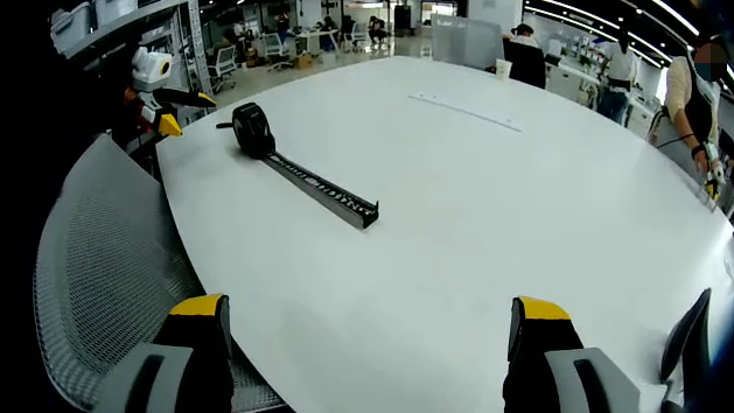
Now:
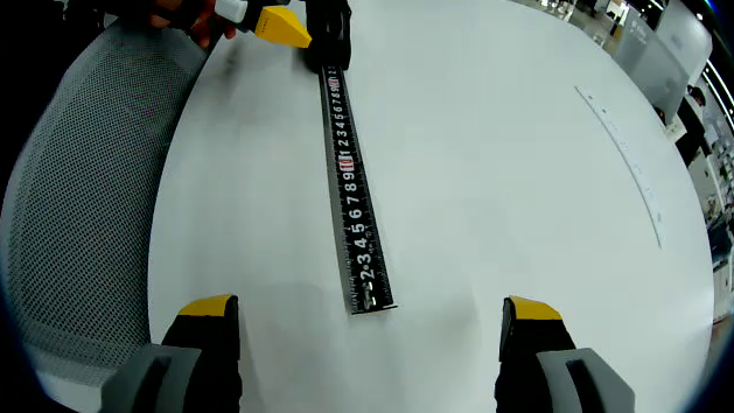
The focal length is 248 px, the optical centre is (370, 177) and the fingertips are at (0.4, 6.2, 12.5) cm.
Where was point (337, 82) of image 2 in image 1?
[280, 160]
